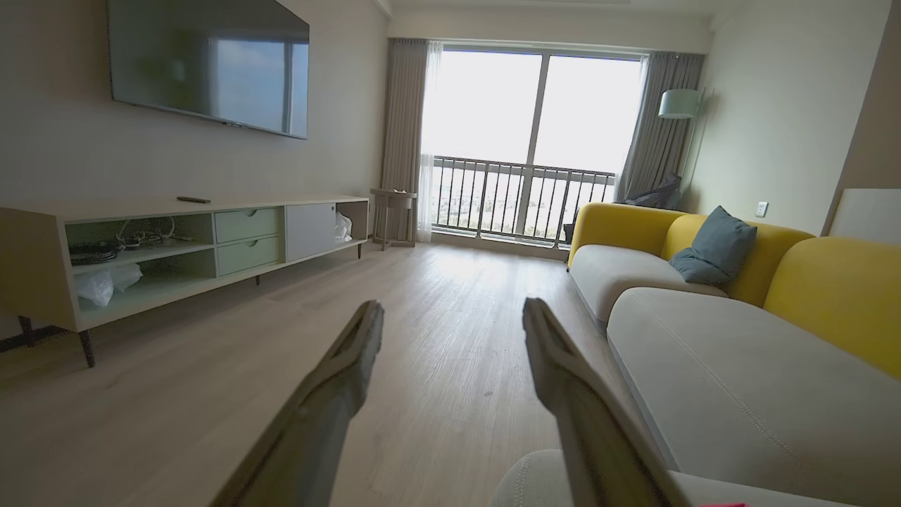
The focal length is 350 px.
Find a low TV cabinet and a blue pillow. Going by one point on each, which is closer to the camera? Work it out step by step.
Low TV cabinet: at (176, 247), depth ≈ 132.7 cm
Blue pillow: at (711, 247), depth ≈ 148.8 cm
Compare the depths: 132.7 < 148.8
Closer: low TV cabinet
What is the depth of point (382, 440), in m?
0.916
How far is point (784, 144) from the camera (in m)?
1.593
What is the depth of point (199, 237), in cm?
143.6
